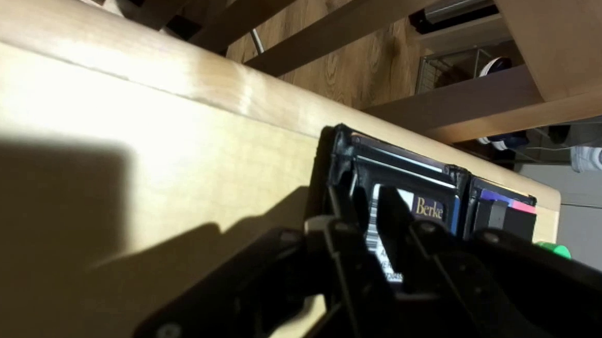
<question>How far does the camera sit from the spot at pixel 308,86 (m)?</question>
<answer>1.236</answer>
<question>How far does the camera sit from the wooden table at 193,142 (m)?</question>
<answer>0.148</answer>
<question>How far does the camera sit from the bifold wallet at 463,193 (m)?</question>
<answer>0.235</answer>
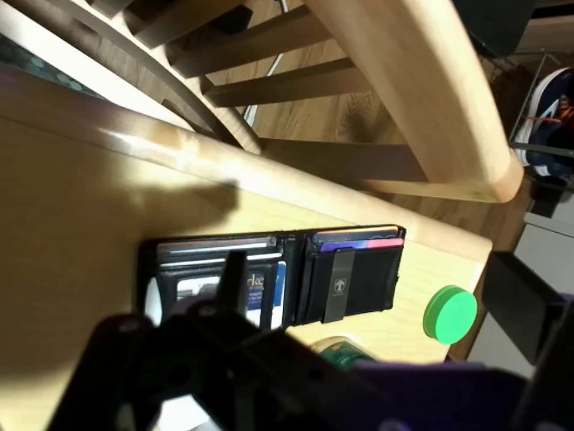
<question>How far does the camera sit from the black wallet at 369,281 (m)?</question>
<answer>0.388</answer>
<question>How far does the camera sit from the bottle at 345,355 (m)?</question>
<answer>0.381</answer>
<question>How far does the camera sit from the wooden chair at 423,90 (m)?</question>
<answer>0.261</answer>
